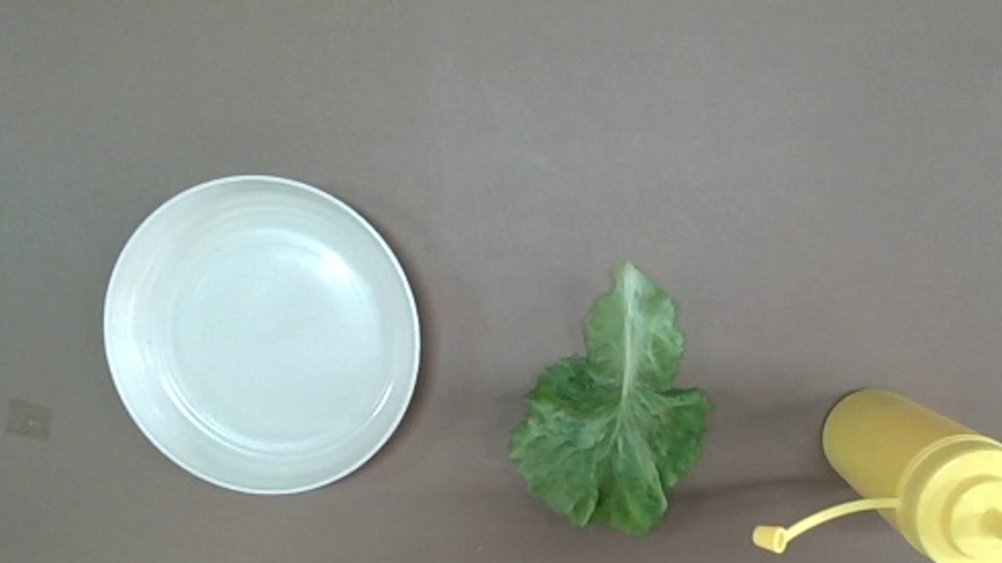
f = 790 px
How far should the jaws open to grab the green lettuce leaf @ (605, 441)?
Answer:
10.9cm
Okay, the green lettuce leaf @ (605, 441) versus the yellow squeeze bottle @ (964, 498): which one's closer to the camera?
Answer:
the yellow squeeze bottle
